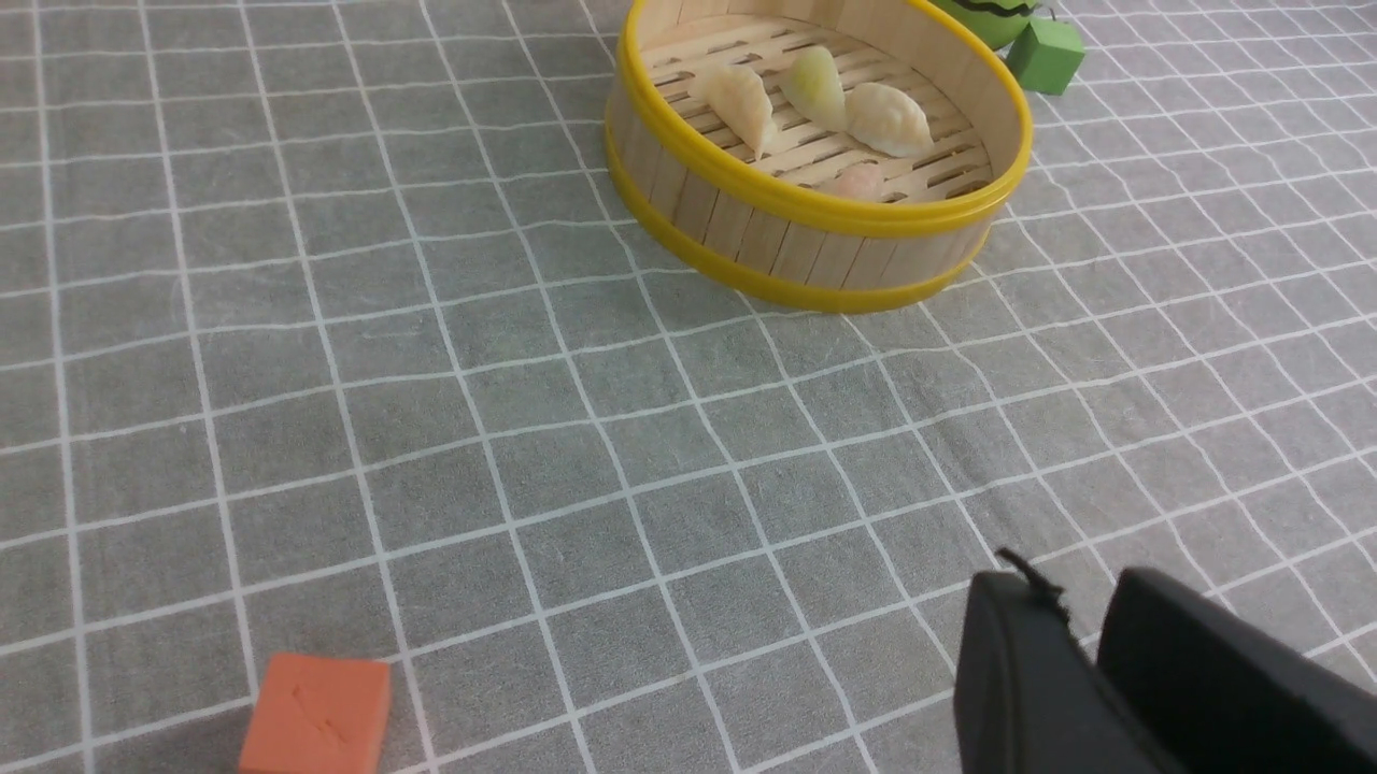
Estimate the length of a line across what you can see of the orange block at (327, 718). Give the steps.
Real size ≈ 3.8 cm
Endpoints: (253, 712), (387, 723)
Size in the image = sqrt((387 - 253)^2 + (723 - 712)^2) = 134 px
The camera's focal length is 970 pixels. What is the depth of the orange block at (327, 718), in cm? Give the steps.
Depth = focal length * real size / size in the image = 970 * 3.8 / 134 = 27.5 cm
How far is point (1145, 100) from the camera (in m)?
0.719
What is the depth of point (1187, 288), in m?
0.585
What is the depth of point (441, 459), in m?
0.393
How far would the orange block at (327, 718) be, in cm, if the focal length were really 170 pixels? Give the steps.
Depth = focal length * real size / size in the image = 170 * 3.8 / 134 = 4.8 cm
